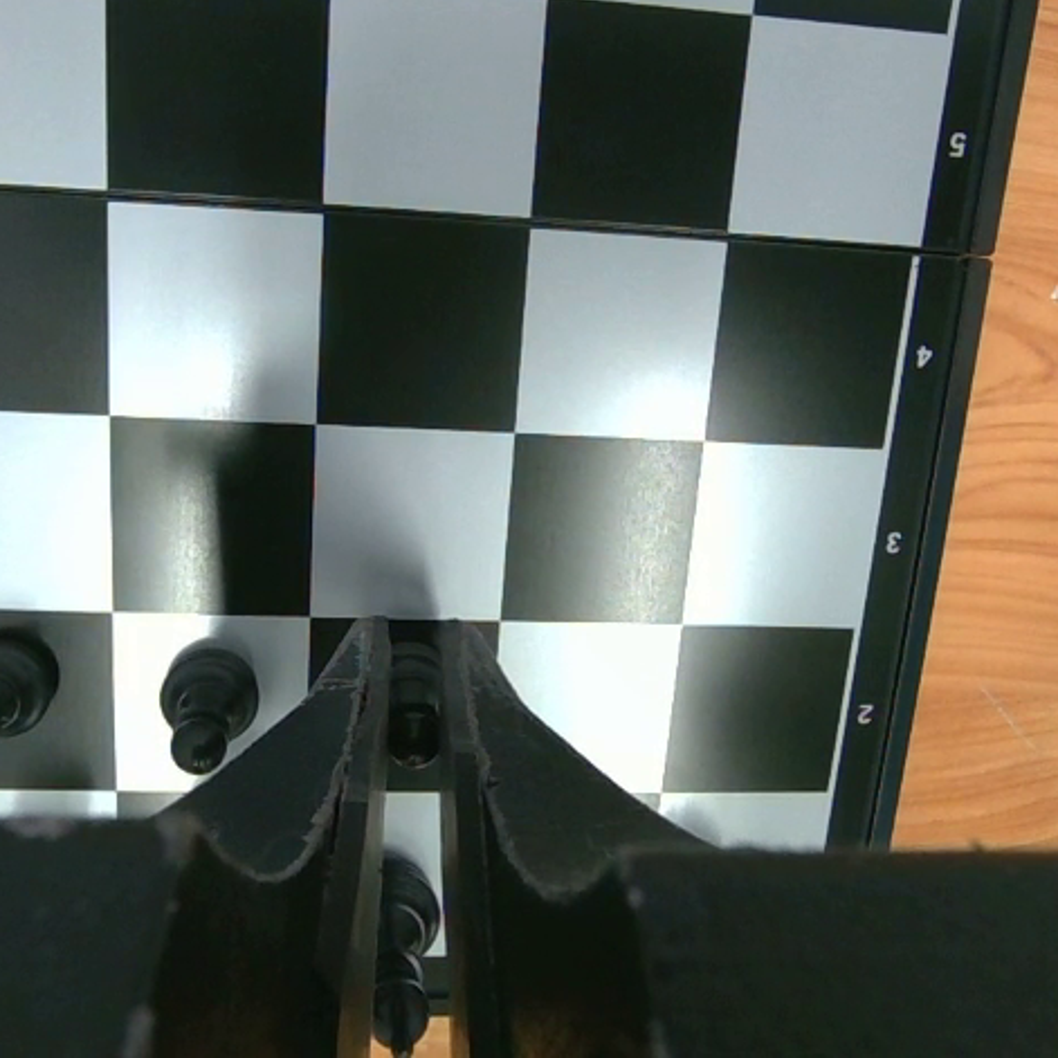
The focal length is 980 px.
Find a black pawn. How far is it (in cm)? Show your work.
Pixel: (212, 697)
Edge pixels: (171, 746), (239, 654)
Size in the image = √((239 − 171)² + (746 − 654)²) = 114 px
Real size ≈ 1.8 cm
Distance = focal length × real size / size in the image = 980 × 1.8 / 114 = 15.5 cm
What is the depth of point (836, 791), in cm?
17.7
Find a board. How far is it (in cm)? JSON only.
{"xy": [131, 317], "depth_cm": 14.6}
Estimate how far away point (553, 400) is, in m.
0.155
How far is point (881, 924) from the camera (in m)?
0.032
